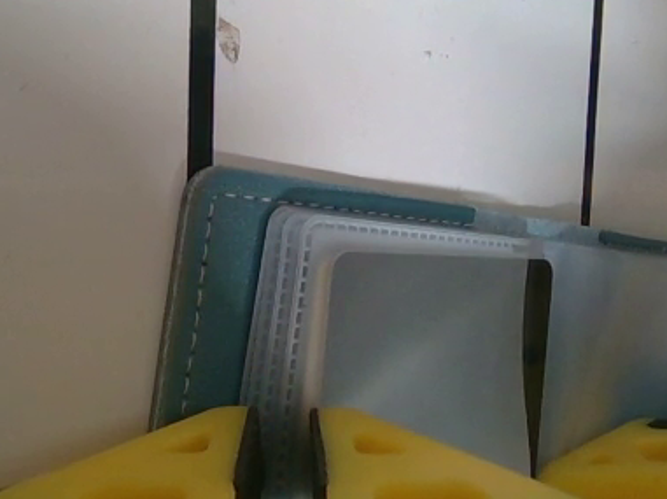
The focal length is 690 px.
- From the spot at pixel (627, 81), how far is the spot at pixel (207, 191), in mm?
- About 117mm, straight-line.
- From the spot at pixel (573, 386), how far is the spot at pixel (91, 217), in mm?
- About 108mm, straight-line.
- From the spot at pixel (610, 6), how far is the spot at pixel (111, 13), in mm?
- About 118mm, straight-line.
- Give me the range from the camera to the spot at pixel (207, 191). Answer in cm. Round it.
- Looks like 9cm.
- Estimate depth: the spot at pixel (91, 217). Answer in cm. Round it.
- 8cm.
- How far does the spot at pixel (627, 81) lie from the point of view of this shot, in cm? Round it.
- Maybe 16cm.
